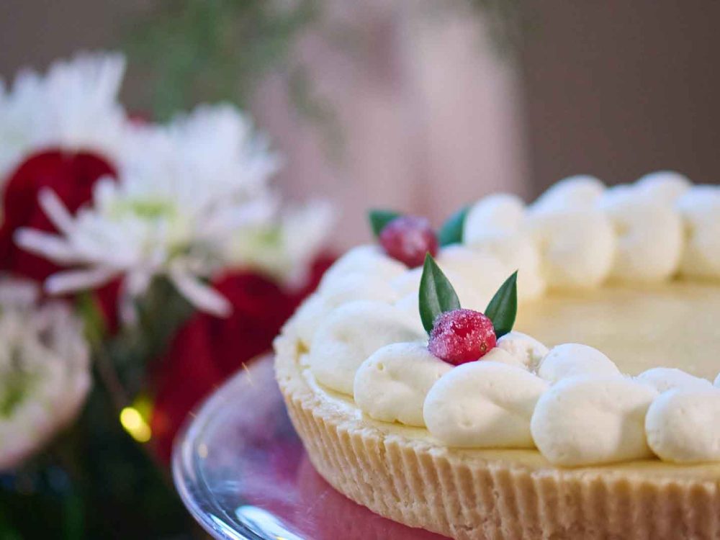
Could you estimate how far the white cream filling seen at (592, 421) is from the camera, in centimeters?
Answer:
30.6
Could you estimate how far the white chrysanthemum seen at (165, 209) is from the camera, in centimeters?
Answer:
43.6
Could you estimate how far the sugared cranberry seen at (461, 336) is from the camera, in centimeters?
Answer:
32.9
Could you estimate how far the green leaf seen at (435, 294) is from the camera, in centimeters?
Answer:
34.4
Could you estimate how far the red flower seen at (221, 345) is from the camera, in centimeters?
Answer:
46.8
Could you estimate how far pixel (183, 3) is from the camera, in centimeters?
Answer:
56.2
